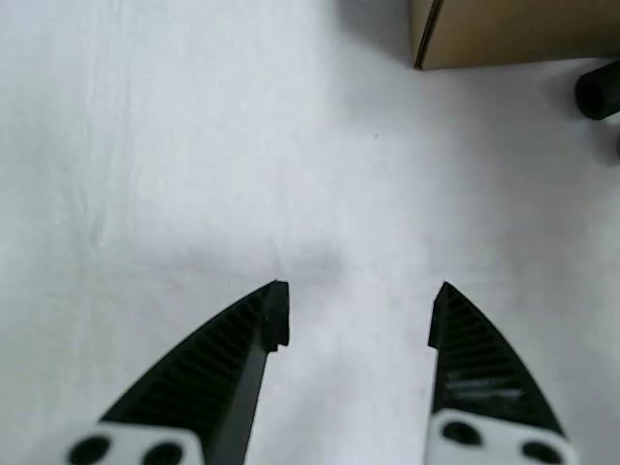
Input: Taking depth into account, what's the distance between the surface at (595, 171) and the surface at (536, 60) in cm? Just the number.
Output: 5.1
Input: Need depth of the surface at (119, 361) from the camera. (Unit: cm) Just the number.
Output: 16.8
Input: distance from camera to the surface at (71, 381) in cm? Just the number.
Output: 16.8
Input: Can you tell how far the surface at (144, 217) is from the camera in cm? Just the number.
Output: 17.9
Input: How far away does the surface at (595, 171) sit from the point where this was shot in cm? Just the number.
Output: 17.1
